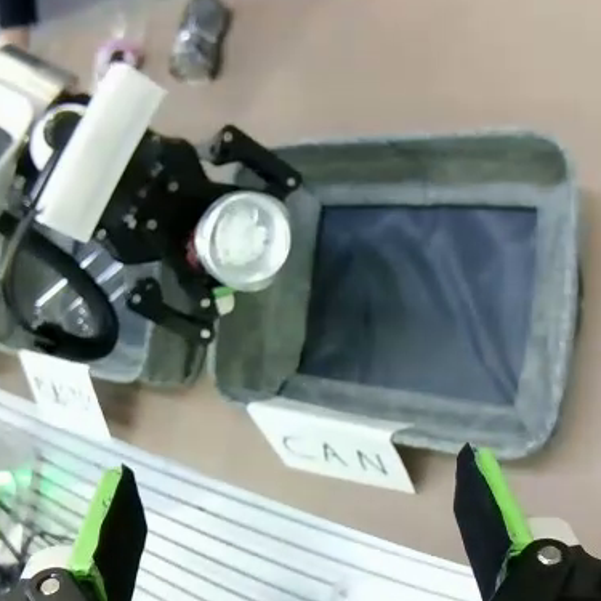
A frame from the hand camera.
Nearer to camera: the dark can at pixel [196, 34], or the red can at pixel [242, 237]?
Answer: The red can.
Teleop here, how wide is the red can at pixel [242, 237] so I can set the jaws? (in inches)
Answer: Around 1.9 inches.
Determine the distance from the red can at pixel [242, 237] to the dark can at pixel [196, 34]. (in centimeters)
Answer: Around 48.3 centimeters.
